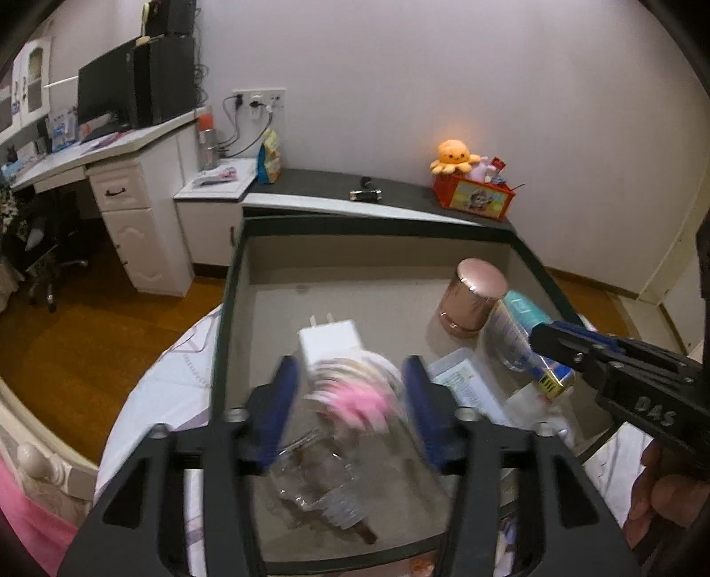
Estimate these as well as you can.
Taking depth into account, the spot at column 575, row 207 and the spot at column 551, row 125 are 58 centimetres apart.
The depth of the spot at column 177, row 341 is 19 centimetres.
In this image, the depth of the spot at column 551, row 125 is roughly 88 centimetres.
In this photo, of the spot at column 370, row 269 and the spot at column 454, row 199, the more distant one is the spot at column 454, row 199.
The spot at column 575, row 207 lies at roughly 118 centimetres from the camera.
